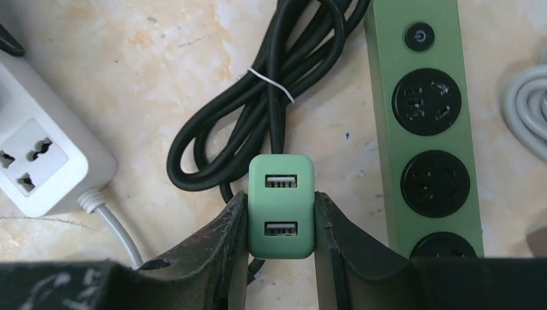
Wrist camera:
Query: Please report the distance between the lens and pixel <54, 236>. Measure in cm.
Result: 23.8
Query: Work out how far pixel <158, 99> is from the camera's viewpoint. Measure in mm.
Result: 226
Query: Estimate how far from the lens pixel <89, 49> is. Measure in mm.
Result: 232
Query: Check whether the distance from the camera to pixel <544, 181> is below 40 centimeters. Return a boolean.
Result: True
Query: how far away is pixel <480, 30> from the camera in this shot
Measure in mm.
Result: 199
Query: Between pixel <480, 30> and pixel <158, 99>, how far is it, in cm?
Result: 21.0
